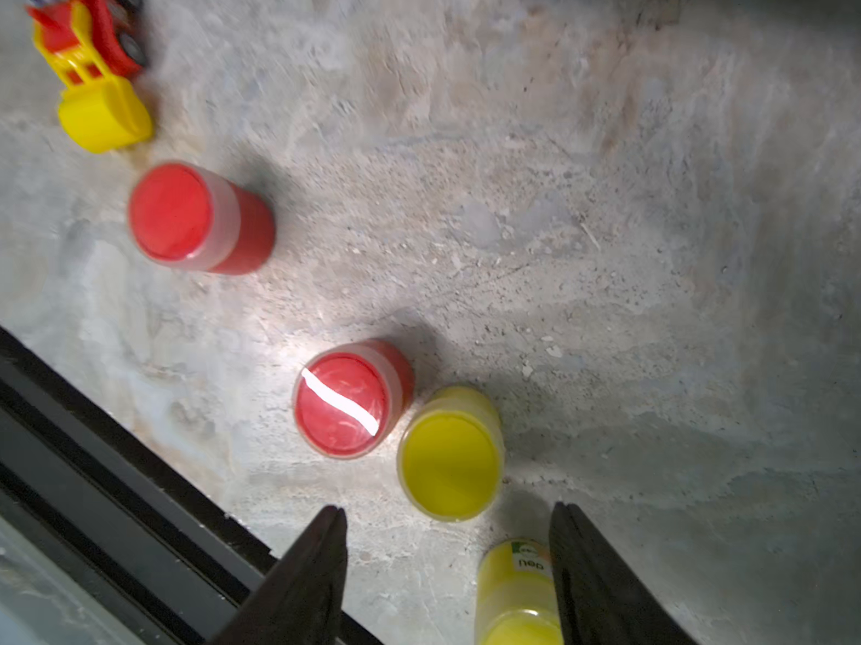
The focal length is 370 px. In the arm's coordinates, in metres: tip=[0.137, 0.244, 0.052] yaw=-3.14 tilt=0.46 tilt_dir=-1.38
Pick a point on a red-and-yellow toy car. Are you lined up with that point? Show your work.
Red-and-yellow toy car: pixel (85, 40)
Going straight down, the gripper lands at: (445, 496)
Offset right in the image ≈ -0.134 m
Offset up in the image ≈ 0.143 m
Image right, in the arm's axes = (cos(yaw), sin(yaw)) = (cos(-3.14), sin(-3.14)) = (-1.000, -0.002)
Image up, in the arm's axes = (-sin(yaw), cos(yaw)) = (0.002, -1.000)
Move = offset right × image right + offset up × image up = -0.134 × (-1.000, -0.002) + 0.143 × (0.002, -1.000) = (0.134, -0.143) m
Target = tip + move = (0.137, 0.244) + (0.134, -0.143) = (0.271, 0.101) m
Length of the move = √(0.134² + (-0.143)²) = 0.196 m
Lined up (within 0.02 m)? 0.196 ≥ 0.02, so no
